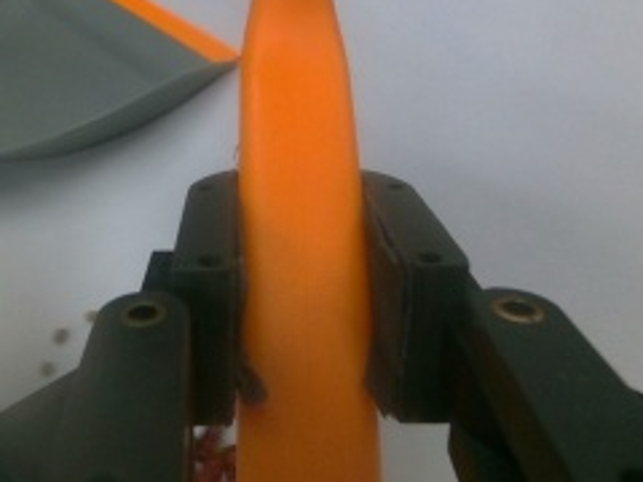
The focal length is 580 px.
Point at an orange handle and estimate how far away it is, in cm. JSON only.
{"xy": [306, 432], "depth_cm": 7.7}
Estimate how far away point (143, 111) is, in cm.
26.9
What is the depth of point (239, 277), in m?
0.083
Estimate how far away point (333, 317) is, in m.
0.084
